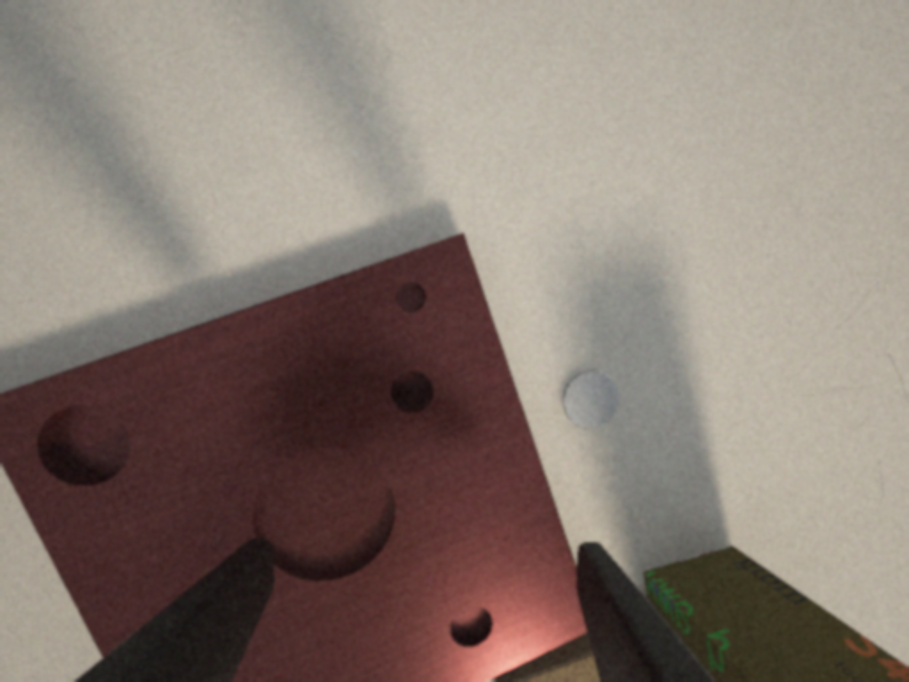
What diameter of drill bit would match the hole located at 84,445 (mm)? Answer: 21 mm
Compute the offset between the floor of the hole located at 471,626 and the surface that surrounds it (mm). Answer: 5 mm
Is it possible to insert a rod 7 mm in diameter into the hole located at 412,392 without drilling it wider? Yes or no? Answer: yes
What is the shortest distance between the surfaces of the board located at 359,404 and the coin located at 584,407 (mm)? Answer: 14 mm
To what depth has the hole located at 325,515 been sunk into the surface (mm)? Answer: 5 mm
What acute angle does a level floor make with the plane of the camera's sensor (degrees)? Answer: 12°
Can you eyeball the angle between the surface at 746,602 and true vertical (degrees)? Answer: 0°
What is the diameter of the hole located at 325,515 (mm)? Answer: 38 mm
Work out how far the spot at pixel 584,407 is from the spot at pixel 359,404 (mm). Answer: 69 mm
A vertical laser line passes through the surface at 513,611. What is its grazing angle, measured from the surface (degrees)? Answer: 90°
